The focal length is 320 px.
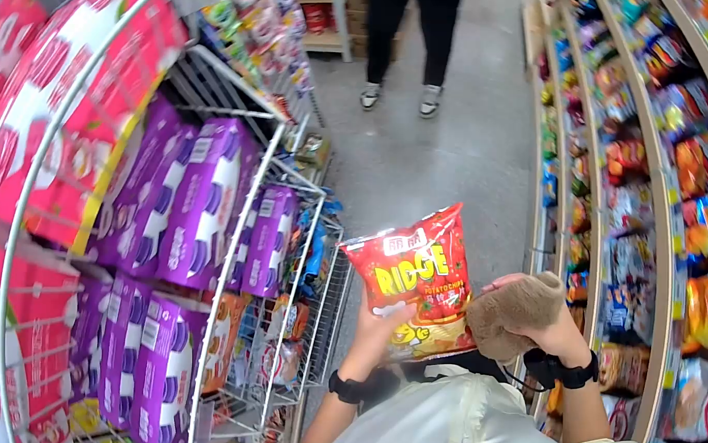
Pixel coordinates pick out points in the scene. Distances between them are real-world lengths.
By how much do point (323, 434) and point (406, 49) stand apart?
6.423 feet

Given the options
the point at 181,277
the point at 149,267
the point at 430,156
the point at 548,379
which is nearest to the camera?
the point at 548,379

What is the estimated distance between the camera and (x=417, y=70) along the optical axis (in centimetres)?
166.2

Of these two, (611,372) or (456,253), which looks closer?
(456,253)

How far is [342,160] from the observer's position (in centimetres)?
171.8

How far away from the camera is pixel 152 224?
0.432 meters

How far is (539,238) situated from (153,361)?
4.652ft

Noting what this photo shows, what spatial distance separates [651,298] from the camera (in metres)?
0.491

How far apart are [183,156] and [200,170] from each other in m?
0.063

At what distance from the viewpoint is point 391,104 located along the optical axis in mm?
1717

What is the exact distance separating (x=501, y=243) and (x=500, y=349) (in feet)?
3.986

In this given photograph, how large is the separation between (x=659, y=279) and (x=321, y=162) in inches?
55.40

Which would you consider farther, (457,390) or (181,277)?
(181,277)

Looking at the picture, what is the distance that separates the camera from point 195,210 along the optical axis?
416 mm

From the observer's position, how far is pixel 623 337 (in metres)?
0.548

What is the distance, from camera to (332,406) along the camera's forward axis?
1.231 feet

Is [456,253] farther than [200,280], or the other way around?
[200,280]

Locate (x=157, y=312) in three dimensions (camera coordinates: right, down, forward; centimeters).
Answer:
(-28.9, 12.5, 37.9)

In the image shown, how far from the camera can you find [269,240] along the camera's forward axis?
0.706 m

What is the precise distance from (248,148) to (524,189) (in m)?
1.421

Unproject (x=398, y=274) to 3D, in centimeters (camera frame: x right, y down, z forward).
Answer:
(5.2, 6.2, 36.5)

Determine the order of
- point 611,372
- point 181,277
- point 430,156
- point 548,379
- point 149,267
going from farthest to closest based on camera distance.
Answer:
point 430,156
point 611,372
point 149,267
point 181,277
point 548,379

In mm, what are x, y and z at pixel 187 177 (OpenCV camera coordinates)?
(-261, -69, 440)
